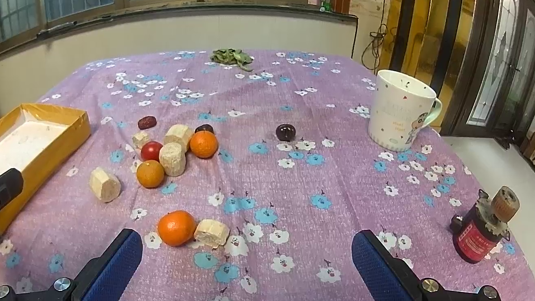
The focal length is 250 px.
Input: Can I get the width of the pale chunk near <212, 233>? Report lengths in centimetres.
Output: 2.9 cm
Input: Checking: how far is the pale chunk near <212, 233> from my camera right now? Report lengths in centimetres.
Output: 20.2 cm
